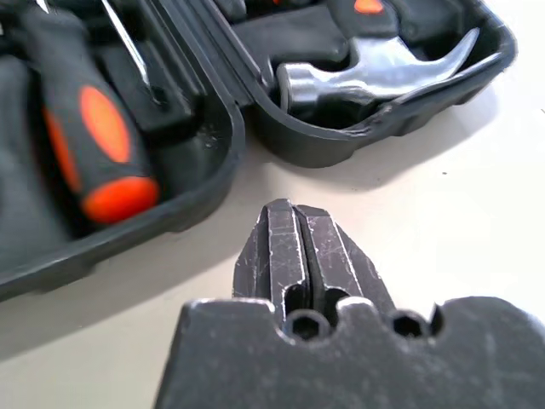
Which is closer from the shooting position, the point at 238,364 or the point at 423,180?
the point at 238,364

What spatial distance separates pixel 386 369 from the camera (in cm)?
4.5

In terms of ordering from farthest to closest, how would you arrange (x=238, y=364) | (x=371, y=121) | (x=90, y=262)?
(x=371, y=121) > (x=90, y=262) > (x=238, y=364)

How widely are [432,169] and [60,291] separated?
0.555 feet

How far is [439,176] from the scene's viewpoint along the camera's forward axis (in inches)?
6.45

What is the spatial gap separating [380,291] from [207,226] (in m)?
0.090

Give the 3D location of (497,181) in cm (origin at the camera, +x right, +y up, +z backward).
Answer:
(11.5, 1.0, -16.7)

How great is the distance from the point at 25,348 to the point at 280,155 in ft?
0.388

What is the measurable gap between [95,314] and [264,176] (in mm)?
87

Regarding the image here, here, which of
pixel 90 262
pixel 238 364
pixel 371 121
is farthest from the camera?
pixel 371 121

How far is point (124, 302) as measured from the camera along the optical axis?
12.2cm

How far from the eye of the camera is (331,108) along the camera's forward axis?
0.462 ft

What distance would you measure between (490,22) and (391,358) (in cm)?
17.8

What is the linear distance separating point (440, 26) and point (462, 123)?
5.1 cm

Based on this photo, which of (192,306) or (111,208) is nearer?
(192,306)

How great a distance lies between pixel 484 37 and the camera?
0.160 meters

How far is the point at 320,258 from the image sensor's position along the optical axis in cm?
7.0

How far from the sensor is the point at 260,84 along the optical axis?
0.129 metres

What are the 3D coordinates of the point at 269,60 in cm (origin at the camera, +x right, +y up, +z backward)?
(0.1, 5.9, -14.0)

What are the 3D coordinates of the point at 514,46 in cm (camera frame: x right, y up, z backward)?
(11.2, 7.1, -15.2)

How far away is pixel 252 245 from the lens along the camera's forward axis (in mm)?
76

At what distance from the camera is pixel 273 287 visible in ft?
0.206

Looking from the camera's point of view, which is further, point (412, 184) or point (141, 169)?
point (412, 184)
